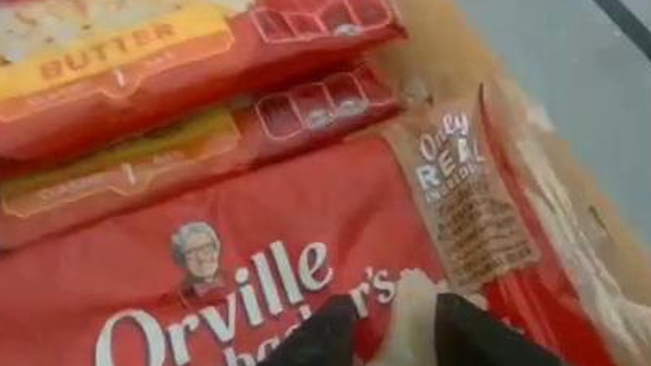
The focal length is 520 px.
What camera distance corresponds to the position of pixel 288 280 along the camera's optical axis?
10.9 centimetres

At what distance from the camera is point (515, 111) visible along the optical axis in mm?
123

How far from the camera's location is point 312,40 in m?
0.131

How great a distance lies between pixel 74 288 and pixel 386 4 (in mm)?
100

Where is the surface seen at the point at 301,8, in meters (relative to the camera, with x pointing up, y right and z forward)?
(0.044, -0.006, 0.135)

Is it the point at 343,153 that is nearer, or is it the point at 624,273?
the point at 624,273

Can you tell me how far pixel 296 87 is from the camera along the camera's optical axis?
0.135m

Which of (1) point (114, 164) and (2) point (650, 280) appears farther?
(1) point (114, 164)

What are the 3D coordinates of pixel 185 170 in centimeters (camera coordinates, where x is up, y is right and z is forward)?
(0.3, -3.2, 12.2)

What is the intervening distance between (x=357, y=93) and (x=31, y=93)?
0.076 m

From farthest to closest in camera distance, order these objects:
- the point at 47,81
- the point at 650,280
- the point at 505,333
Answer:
the point at 47,81 > the point at 650,280 > the point at 505,333

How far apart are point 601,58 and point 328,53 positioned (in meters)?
1.493

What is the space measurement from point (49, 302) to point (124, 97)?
0.047m

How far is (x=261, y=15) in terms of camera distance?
13.3 centimetres

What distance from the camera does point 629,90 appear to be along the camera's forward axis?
1.339 meters

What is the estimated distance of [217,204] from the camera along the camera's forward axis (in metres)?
0.117

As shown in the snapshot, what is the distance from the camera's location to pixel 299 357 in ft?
0.238
